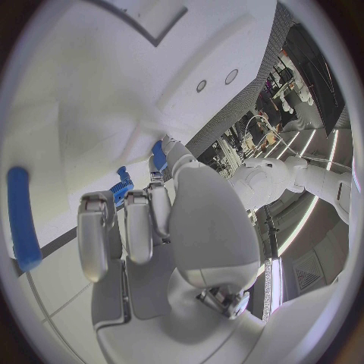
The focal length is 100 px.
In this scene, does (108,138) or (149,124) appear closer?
(108,138)

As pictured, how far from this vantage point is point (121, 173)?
0.420 ft

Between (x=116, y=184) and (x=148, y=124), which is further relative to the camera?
(x=116, y=184)

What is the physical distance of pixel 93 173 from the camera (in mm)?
89

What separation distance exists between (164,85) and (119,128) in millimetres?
46

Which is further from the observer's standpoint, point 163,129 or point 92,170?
point 163,129

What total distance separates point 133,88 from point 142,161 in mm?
113

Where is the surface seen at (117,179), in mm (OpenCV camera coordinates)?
(-96, -4, 146)

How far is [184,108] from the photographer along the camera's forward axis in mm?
109

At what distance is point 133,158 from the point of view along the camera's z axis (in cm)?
13.0

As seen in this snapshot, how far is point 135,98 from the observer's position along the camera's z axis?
0.198ft

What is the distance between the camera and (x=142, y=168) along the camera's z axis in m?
0.180

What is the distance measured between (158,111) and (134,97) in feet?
0.107

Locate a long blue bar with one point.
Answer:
[24,219]

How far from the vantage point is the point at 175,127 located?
0.133 meters

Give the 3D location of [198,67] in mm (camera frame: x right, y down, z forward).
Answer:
(16, -77, 65)

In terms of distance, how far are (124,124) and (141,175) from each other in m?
0.143

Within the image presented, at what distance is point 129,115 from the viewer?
70 mm
